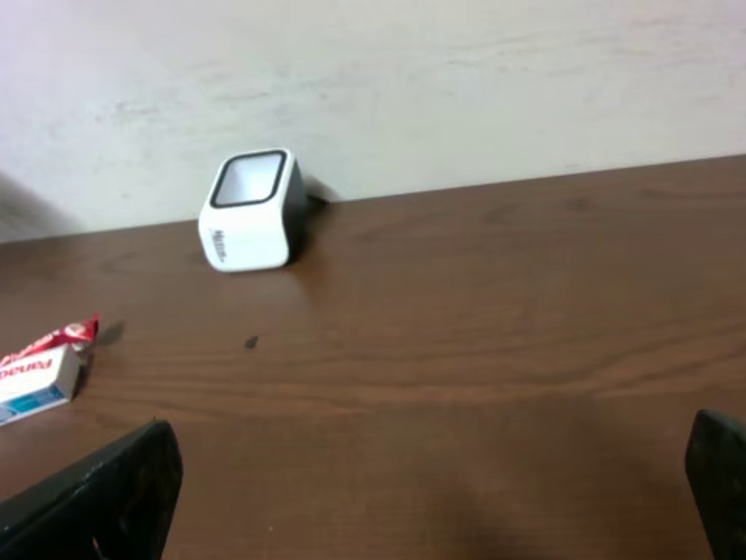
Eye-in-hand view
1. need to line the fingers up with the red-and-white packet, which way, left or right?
left
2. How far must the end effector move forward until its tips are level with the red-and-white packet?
29.0 centimeters
